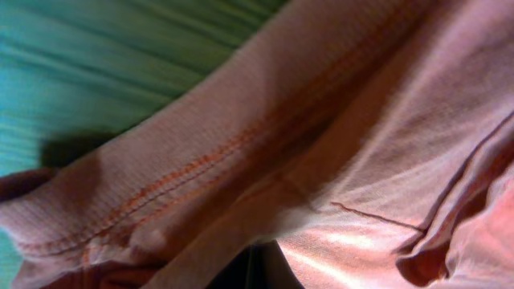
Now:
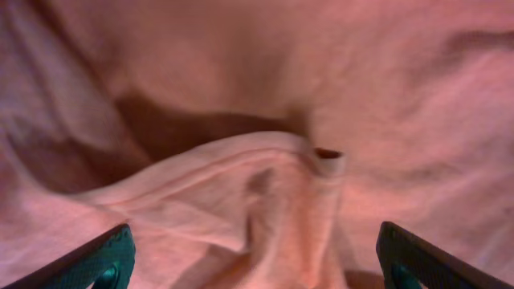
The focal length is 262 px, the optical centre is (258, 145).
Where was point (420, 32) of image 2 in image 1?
out of view
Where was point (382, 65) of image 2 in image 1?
out of view
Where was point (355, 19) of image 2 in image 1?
out of view
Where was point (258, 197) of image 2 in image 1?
out of view
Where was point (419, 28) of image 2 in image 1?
out of view
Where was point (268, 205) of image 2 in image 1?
out of view
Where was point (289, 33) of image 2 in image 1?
out of view
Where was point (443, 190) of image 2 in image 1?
out of view
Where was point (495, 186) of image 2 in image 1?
out of view
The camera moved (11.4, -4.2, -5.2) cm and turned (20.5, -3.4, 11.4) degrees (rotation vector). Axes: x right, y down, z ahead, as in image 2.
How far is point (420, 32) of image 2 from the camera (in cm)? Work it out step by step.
In image 1: out of view, so can't triangulate
Depth by eye ≈ 13.8 cm
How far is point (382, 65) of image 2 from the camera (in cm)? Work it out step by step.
In image 1: out of view, so can't triangulate
Depth by eye ≈ 13.7 cm
